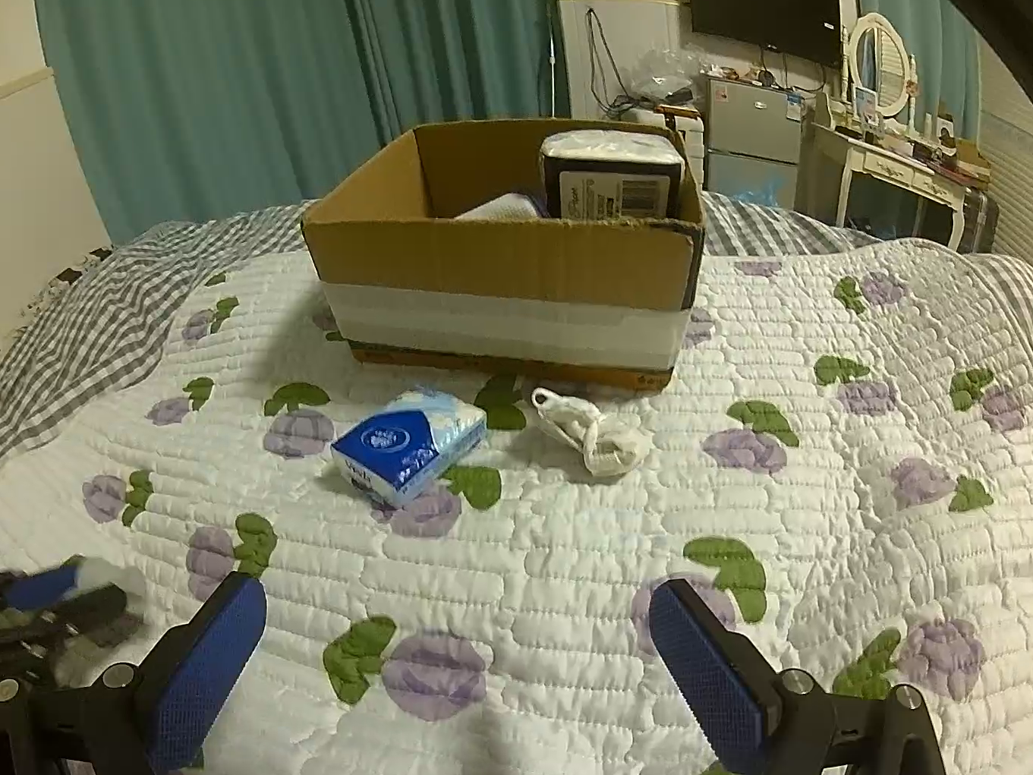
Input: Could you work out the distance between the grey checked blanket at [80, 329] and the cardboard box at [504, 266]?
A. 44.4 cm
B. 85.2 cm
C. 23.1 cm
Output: A
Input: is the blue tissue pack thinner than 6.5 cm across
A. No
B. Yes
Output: B
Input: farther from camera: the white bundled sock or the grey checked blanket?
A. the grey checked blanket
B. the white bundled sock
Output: A
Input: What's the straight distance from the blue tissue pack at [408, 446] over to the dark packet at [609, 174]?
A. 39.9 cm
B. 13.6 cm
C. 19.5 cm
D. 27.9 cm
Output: C
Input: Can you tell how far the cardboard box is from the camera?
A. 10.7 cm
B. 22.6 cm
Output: B
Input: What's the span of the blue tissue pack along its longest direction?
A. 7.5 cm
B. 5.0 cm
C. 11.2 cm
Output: A
